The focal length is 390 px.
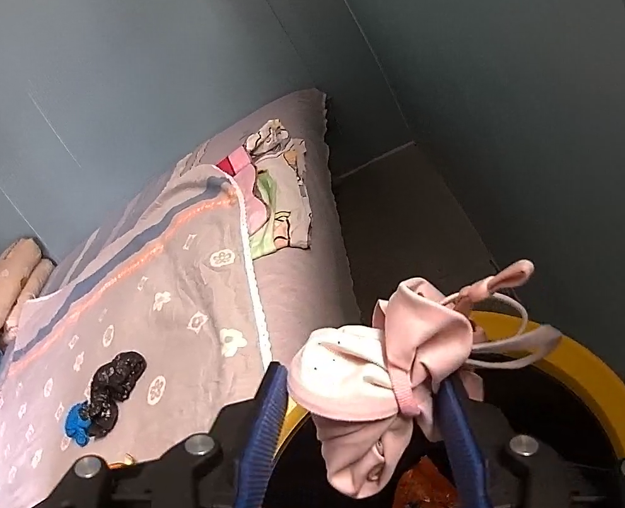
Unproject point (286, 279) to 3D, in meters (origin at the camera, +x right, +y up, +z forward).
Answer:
(-0.037, -0.036, 0.547)

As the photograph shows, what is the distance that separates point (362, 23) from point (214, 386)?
134.8 cm

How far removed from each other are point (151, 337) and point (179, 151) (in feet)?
4.290

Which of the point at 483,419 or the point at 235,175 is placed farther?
the point at 235,175

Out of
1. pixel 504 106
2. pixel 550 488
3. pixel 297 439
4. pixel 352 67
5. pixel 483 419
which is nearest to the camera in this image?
pixel 550 488

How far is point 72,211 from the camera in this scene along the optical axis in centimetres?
183.5

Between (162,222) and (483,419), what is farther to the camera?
(162,222)

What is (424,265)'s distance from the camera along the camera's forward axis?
1100 millimetres

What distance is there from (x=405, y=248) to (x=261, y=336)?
2.722ft

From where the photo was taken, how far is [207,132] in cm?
165.2

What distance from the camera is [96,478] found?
67mm

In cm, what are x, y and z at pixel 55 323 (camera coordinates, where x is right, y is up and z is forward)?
(-77.9, -19.3, 96.3)

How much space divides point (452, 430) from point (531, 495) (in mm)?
36

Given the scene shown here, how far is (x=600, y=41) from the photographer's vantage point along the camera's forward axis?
164mm

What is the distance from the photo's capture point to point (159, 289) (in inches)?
26.59

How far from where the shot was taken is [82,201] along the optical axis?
1807 mm

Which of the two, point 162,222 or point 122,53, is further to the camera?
point 122,53

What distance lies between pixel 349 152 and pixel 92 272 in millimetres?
1203

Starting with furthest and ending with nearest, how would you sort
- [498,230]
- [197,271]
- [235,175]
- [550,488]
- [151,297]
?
[235,175] → [498,230] → [151,297] → [197,271] → [550,488]

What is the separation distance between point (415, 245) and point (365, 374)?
1.114m

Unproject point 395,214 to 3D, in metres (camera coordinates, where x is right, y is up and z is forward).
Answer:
(0.295, 0.141, 1.359)

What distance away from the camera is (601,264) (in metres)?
0.312

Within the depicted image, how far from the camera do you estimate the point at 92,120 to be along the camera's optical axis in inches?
61.64
